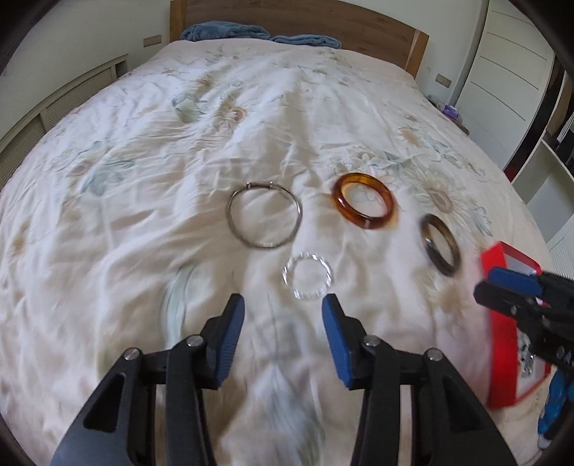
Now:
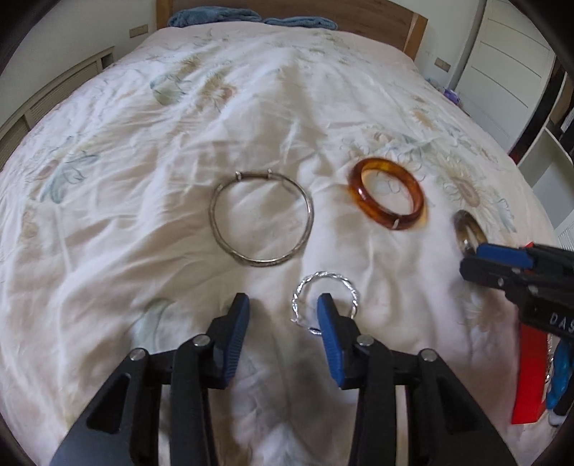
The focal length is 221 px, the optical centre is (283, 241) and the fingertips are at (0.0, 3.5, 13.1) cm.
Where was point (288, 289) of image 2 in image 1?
[281, 265]
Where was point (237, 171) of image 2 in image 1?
[247, 182]
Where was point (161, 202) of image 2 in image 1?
[194, 200]
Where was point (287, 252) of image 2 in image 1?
[281, 239]
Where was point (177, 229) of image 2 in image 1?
[204, 219]
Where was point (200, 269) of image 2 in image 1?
[219, 246]
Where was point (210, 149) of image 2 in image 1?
[227, 165]
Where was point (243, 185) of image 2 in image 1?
[251, 192]
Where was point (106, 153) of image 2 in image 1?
[140, 160]
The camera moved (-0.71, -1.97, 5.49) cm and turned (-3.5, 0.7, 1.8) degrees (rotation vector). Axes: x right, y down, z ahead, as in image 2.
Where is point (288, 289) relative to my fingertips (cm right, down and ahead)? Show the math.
Match in image 1: (281, 265)
Lens distortion: small
With the camera's turn undone = (281, 265) rotated by (3.5, -0.7, -1.8) degrees = (279, 252)
Disparity in y = 252 - 289 = -37 px
Pixels from centre = 252 - 241 = 11 px
Depth = (focal length × move down - pixels from centre × move ahead) / disparity = (221 × (-1.97) - 11 × 5.49) / (-37) = (-435.37 - 60.39) / (-37) = -495.76 / (-37) = 13.4 cm
Right of the camera = (x - centre x) × depth / focal length = (288 - 283) × 13.4 / 221 = 0.3 cm
Down from the camera = (y - centre y) × depth / focal length = (289 - 241) × 13.4 / 221 = 2.9 cm
From the fingertips = (right, down, depth) - fingertips = (0.3, 2.9, 13.4) - (0.0, 3.5, 13.1) = (0.3, -0.6, 0.3) cm
Between the fingers? yes
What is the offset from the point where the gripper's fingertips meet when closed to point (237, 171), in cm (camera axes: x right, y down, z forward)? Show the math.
Match in image 1: (247, 182)
Lens distortion: small
With the camera's turn undone = (247, 182) rotated by (3.5, -0.7, -1.8) degrees = (241, 168)
Disparity in x = 241 - 237 = 4 px, too small to triangulate
Depth by eye ≈ 14.9 cm
Right of the camera ≈ -3.3 cm
Down from the camera ≈ -5.0 cm
From the fingertips = (right, down, depth) - fingertips = (-3.3, -5.0, 14.9) - (0.0, 3.5, 13.1) = (-3.3, -8.5, 1.8) cm
Between the fingers? no
